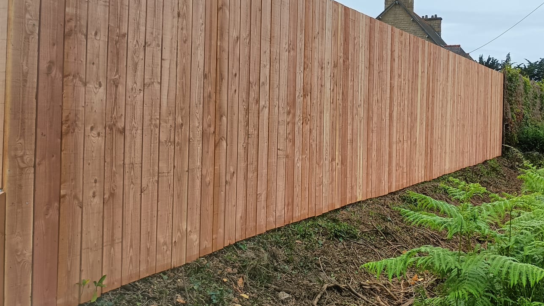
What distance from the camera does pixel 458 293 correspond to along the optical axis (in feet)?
8.02

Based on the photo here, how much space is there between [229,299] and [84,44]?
1.61m

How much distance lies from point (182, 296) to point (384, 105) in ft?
11.1

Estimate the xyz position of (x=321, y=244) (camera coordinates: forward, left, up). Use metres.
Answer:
(4.12, -0.40, -0.73)

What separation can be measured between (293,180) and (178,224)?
1291mm

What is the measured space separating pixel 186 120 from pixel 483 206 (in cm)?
177

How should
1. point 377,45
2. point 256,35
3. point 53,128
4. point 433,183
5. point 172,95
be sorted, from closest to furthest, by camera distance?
point 53,128 → point 172,95 → point 256,35 → point 377,45 → point 433,183

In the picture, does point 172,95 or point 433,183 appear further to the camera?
point 433,183

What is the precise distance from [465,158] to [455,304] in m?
6.04

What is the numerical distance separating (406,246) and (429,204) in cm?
203

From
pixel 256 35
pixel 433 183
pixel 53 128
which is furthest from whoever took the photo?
pixel 433 183

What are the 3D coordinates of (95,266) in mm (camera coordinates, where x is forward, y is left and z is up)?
(2623, 862, -557)

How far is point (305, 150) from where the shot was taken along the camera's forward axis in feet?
13.9

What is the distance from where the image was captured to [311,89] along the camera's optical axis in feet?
14.0

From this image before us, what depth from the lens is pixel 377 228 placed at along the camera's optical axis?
483 cm

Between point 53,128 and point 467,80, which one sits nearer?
point 53,128

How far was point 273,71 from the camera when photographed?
3.80m

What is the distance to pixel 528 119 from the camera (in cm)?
1165

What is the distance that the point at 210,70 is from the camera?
126 inches

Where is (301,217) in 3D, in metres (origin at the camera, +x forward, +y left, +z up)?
(4.24, -0.25, -0.53)

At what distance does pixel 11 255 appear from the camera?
2.28 m

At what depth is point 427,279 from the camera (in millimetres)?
4149

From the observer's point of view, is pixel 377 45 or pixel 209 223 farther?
pixel 377 45
